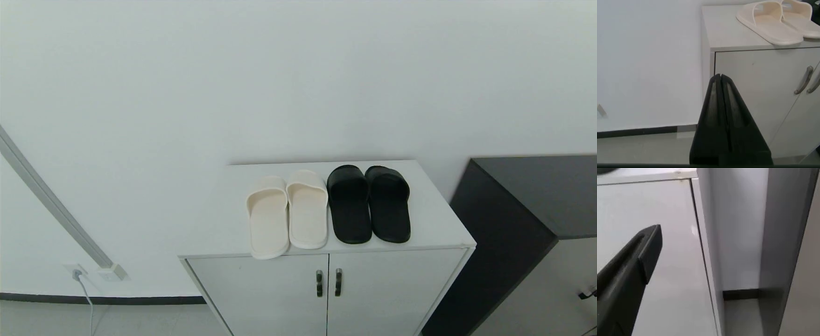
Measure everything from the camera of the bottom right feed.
Between the spot at (648,171) and the spot at (655,219), the one closer to the camera is the spot at (648,171).
The spot at (756,314) and the spot at (674,212) differ in depth, and the closer of them is the spot at (674,212).
In this image, the depth of the spot at (742,325) is roughly ninety-seven centimetres.
The Euclidean distance from the spot at (742,325) to the spot at (756,314) measures eight centimetres.
From where the picture was taken, the spot at (643,185) is about thirty-seven centimetres away.
The range from the camera to the spot at (666,205) is forty centimetres.
Measured in 3D, the distance from the spot at (655,219) to the spot at (643,185) is seven centimetres.
As the crow flies, the spot at (648,171) to the spot at (666,205) is six centimetres.
